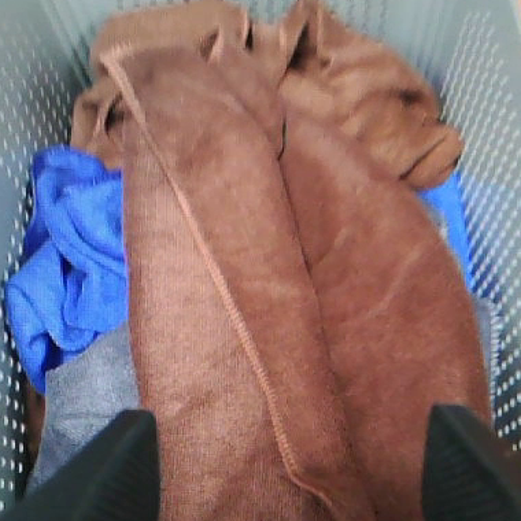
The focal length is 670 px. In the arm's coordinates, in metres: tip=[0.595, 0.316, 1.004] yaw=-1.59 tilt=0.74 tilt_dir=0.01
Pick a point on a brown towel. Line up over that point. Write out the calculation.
Brown towel: pixel (300, 311)
Where the gripper would land: (287, 504)
Offset right in the image ≈ 0.005 m
Offset up in the image ≈ 0.088 m
Image right, in the arm's axes = (cos(yaw), sin(yaw)) = (cos(-1.59), sin(-1.59)) = (-0.019, -1.000)
Image up, in the arm's axes = (-sin(yaw), cos(yaw)) = (1.000, -0.019)
Move = offset right × image right + offset up × image up = 0.005 × (-0.019, -1.000) + 0.088 × (1.000, -0.019) = (0.088, -0.007) m
New position = tip + move = (0.595, 0.316) + (0.088, -0.007) = (0.683, 0.309) m
Distance to move = √(0.088² + (-0.007)²) = 0.088 m
Lined up to begin with (within 0.02 m)? 0.088 ≥ 0.02, so no
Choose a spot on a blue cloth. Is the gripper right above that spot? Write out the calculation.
Blue cloth: pixel (66, 295)
Where the gripper would land: (287, 504)
Offset right in the image ≈ -0.116 m
Offset up in the image ≈ 0.103 m
Image right, in the arm's axes = (cos(yaw), sin(yaw)) = (cos(-1.59), sin(-1.59)) = (-0.019, -1.000)
Image up, in the arm's axes = (-sin(yaw), cos(yaw)) = (1.000, -0.019)
Move = offset right × image right + offset up × image up = -0.116 × (-0.019, -1.000) + 0.103 × (1.000, -0.019) = (0.105, 0.114) m
New position = tip + move = (0.595, 0.316) + (0.105, 0.114) = (0.700, 0.430) m
Distance to move = √(0.105² + 0.114²) = 0.155 m
Lined up (within 0.02 m)? 0.155 ≥ 0.02, so no
